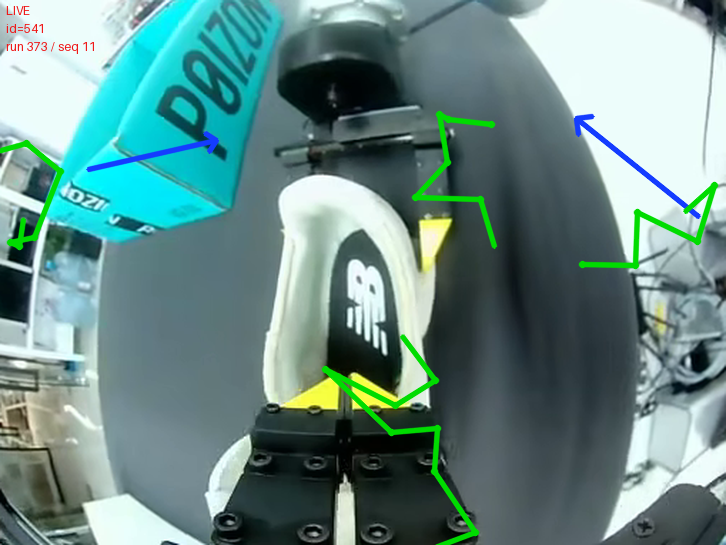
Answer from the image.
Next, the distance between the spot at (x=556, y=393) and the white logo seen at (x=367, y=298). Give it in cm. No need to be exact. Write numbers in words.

sixteen centimetres

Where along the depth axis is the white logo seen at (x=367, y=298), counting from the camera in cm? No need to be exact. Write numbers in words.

twenty centimetres

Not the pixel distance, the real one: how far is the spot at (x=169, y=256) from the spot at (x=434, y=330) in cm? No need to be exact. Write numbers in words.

thirty-two centimetres

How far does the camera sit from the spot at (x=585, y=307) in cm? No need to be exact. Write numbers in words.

eighteen centimetres

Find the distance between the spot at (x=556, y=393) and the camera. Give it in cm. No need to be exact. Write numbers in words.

eighteen centimetres

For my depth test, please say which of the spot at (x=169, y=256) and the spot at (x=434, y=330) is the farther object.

the spot at (x=169, y=256)

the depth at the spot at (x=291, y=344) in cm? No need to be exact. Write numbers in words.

sixteen centimetres

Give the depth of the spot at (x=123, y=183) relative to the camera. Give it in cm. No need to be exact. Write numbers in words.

twenty-one centimetres

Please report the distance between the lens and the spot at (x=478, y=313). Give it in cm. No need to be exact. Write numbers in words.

twenty-one centimetres

